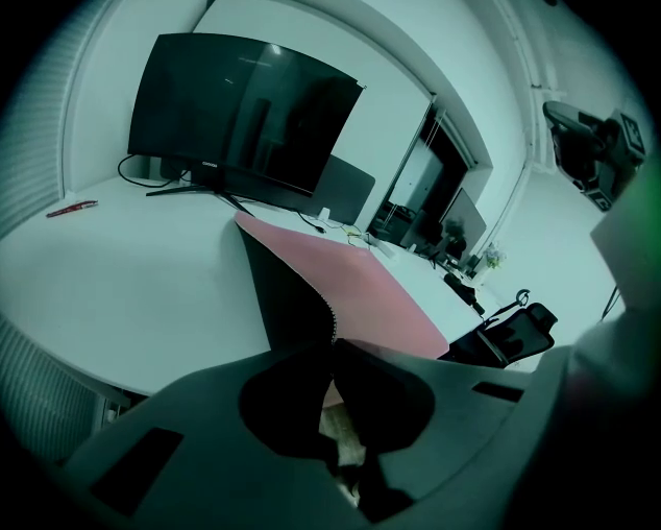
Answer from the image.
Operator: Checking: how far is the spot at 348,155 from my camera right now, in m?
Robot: Around 0.754 m
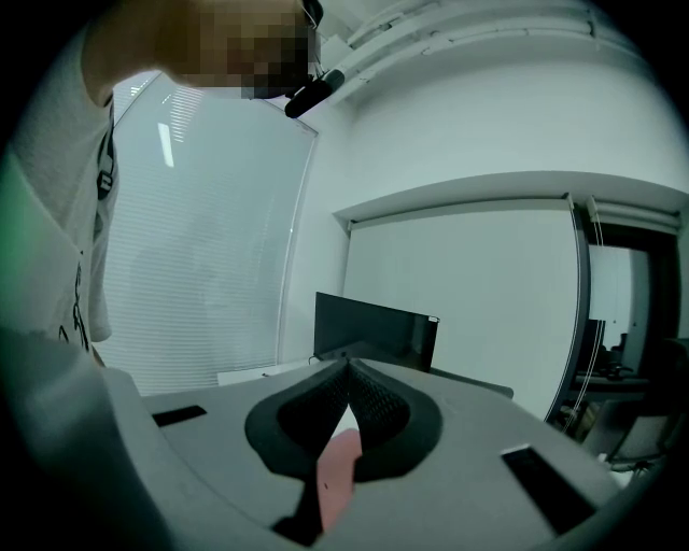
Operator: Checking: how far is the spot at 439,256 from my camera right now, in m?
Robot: Around 0.778 m
